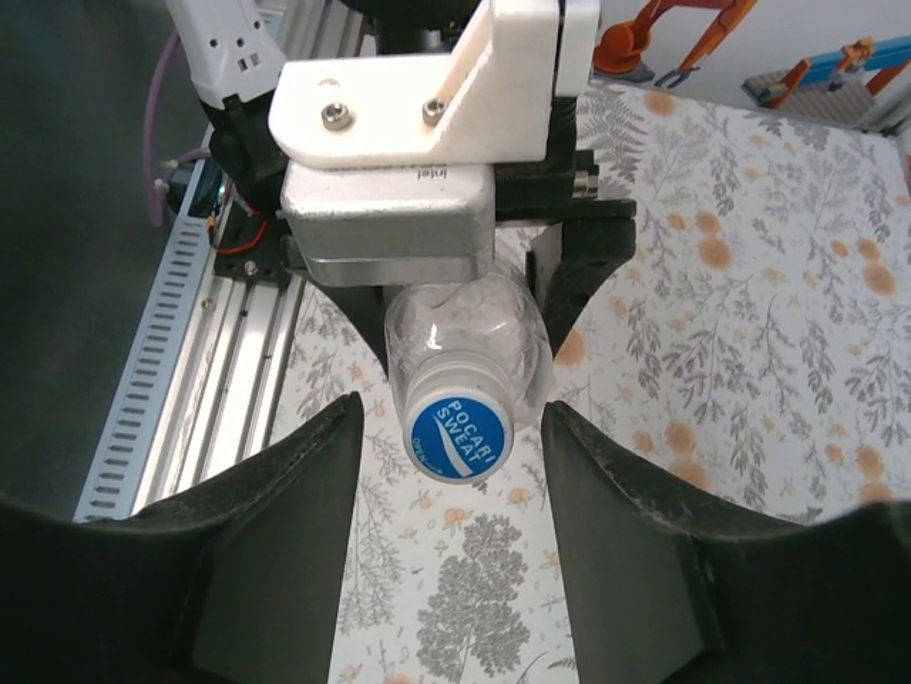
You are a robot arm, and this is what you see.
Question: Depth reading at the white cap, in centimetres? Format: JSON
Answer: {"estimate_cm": 14.6}

